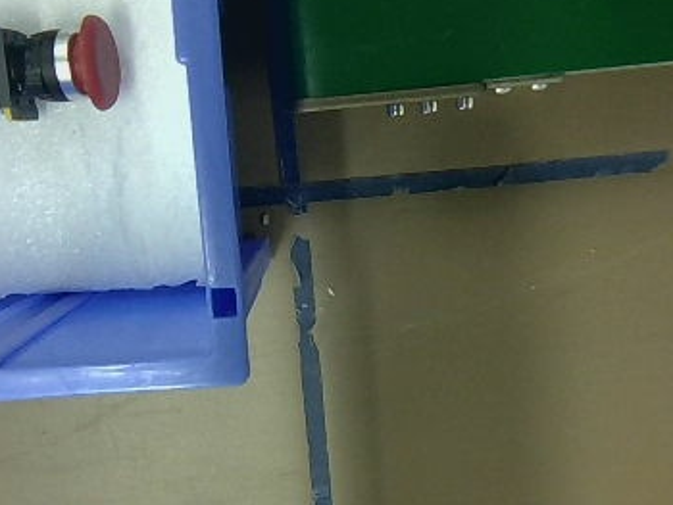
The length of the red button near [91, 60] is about 3.6cm.
